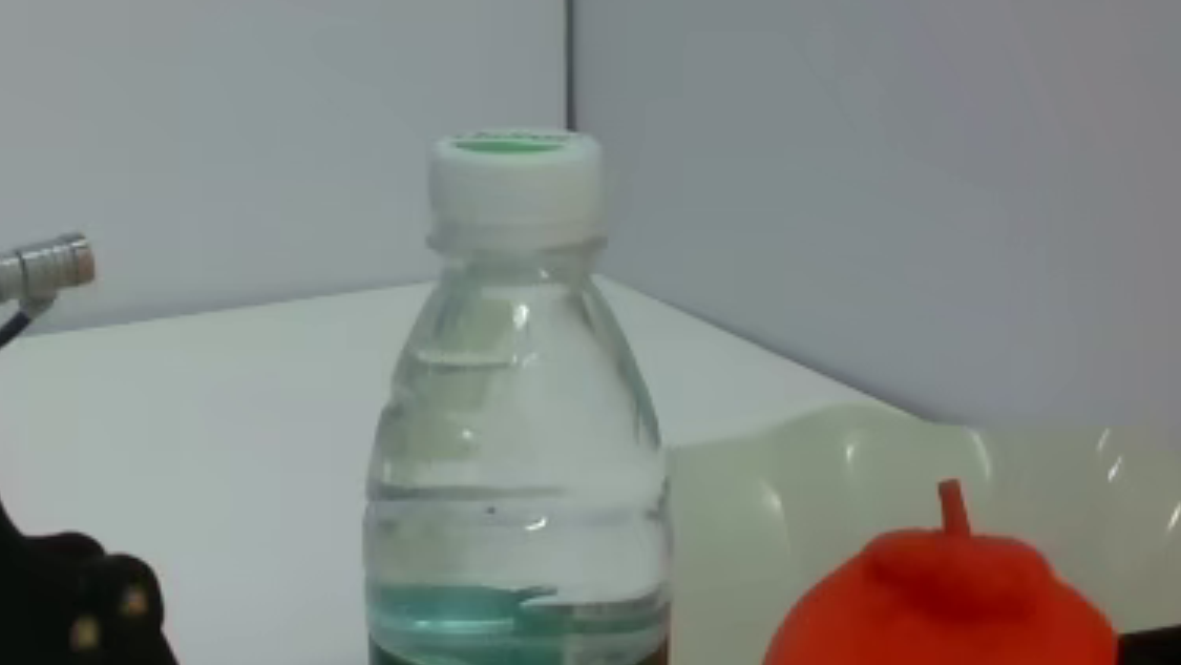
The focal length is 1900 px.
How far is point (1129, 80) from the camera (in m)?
0.61
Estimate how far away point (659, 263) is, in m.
0.91
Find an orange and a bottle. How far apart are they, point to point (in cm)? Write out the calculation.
Orange: at (943, 663), depth ≈ 41.3 cm
Bottle: at (514, 612), depth ≈ 35.0 cm
Offset in the image plane ≈ 9.8 cm
Depth offset = 41.3 - 35.0 = 6.3 cm
Distance = √(offset in the image plane² + depth offset²) = √(9.8² + 6.3²) = 11.7 cm
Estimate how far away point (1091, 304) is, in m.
0.64
